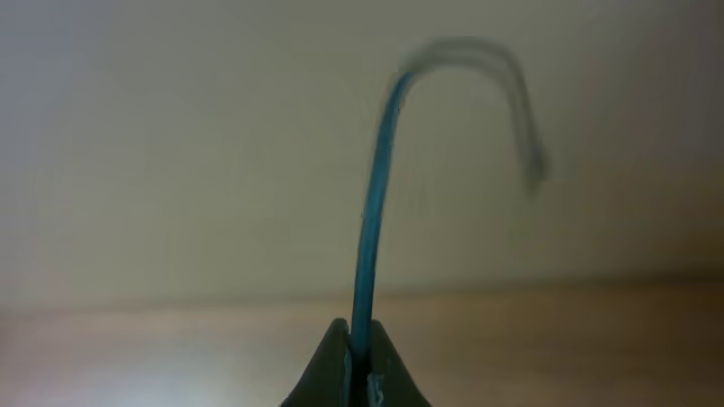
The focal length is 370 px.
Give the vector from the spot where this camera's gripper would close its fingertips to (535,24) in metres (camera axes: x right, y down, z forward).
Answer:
(0.166, -0.202, 0.246)

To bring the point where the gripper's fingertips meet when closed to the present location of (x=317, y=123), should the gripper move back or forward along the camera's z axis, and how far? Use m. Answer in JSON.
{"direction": "forward", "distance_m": 0.331}

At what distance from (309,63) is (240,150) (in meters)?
0.15

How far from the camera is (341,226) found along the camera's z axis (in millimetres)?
535

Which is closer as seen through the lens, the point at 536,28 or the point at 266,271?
the point at 536,28

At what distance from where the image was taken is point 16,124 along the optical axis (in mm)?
445

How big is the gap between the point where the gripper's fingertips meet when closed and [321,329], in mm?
520

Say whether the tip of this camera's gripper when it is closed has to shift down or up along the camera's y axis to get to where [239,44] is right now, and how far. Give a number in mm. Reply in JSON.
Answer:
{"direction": "up", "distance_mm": 193}

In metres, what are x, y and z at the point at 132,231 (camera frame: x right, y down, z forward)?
(-0.349, 0.044, 0.564)

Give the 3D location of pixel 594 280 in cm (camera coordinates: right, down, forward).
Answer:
(36.3, 12.0, 55.8)

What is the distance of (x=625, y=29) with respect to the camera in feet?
1.11

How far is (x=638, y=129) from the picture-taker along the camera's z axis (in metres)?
0.41

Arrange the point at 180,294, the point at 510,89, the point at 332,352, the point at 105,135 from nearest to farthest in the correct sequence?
the point at 332,352
the point at 510,89
the point at 105,135
the point at 180,294

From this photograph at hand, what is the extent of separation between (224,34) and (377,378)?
1.253 feet

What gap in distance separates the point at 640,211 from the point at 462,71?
333mm

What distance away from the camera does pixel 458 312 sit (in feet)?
1.84

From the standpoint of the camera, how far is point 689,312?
49.6 centimetres

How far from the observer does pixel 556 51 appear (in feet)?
1.17

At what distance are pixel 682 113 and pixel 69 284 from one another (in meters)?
0.95

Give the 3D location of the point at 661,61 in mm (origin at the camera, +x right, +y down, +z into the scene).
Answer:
(301, -140, 360)

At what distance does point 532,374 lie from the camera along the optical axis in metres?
0.47

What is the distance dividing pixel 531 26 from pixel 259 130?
30.6 centimetres

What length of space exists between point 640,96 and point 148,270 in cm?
73.8

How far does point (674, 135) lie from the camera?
1.370 ft

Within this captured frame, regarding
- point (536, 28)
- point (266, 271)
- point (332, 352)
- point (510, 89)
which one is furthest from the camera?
point (266, 271)

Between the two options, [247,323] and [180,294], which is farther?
[180,294]

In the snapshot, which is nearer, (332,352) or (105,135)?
(332,352)
